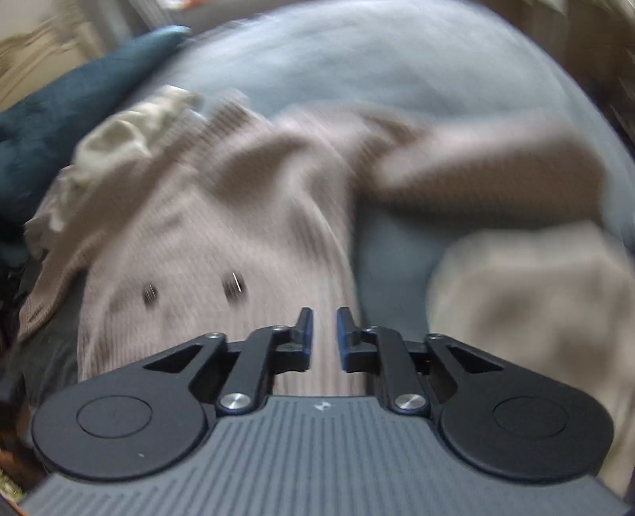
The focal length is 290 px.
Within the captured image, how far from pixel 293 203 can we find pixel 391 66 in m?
0.419

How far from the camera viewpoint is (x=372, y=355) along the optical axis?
0.292 feet

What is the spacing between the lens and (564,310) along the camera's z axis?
0.181 metres

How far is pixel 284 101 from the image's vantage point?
0.547 m

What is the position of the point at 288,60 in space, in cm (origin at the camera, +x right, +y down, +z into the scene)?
(-7.9, -48.0, 65.7)

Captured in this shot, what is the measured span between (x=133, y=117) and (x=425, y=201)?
664 millimetres

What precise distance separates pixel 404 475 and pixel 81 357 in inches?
20.44

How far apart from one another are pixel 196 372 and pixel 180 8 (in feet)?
7.838

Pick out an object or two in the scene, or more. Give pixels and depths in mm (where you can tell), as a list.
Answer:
- rumpled cream cloth (127, 131): 535 mm
- teal padded quilt (60, 107)
- pale beige blurred fabric mass (532, 302): 195 mm
- grey-blue soft bedcover (377, 68): 543 mm

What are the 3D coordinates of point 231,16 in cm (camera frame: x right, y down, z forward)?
(-59.0, -155.3, 149.9)

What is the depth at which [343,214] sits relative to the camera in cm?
34.7

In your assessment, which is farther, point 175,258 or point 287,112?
point 287,112

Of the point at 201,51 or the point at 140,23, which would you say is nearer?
the point at 201,51

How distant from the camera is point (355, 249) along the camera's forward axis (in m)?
0.339

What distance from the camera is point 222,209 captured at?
0.411 meters

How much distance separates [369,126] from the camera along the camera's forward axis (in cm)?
41.4

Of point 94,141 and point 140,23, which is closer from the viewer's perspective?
point 94,141

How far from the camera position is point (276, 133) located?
395 millimetres
